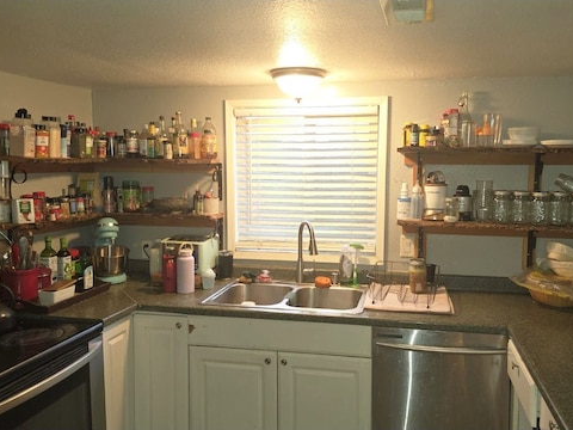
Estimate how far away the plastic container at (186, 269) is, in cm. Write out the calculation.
Edges: (185, 244), (185, 294)
Physical size ≈ 26.7 cm
Apparent size = 294 - 244 = 50 px
Focal length ≈ 490 px
Depth = focal length * physical size / apparent size = 490 * 26.7 / 50 = 261.7 cm
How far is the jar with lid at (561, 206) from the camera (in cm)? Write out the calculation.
Edges: (560, 191), (558, 225)
Physical size ≈ 17.0 cm
Apparent size = sqrt((560 - 558)^2 + (225 - 191)^2) = 34 px
Depth = focal length * physical size / apparent size = 490 * 17.0 / 34 = 245.0 cm
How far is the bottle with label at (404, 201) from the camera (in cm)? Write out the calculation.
Edges: (404, 182), (404, 219)
Physical size ≈ 19.6 cm
Apparent size = 219 - 182 = 37 px
Depth = focal length * physical size / apparent size = 490 * 19.6 / 37 = 259.6 cm
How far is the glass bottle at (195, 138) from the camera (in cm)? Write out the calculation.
Edges: (194, 118), (194, 159)
Physical size ≈ 24.0 cm
Apparent size = 159 - 118 = 41 px
Depth = focal length * physical size / apparent size = 490 * 24.0 / 41 = 286.8 cm
